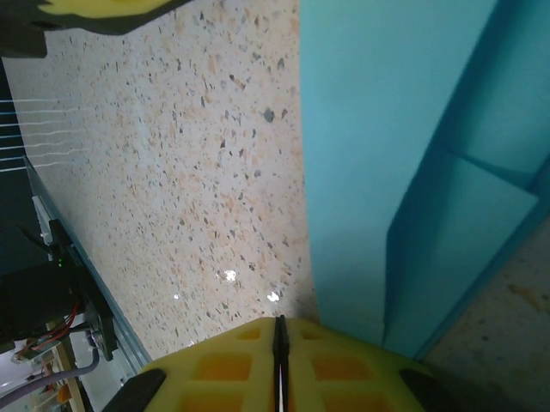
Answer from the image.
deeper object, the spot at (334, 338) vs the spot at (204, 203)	the spot at (204, 203)
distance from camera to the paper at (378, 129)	2 inches
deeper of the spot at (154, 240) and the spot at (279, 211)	the spot at (154, 240)
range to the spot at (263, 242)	4 inches
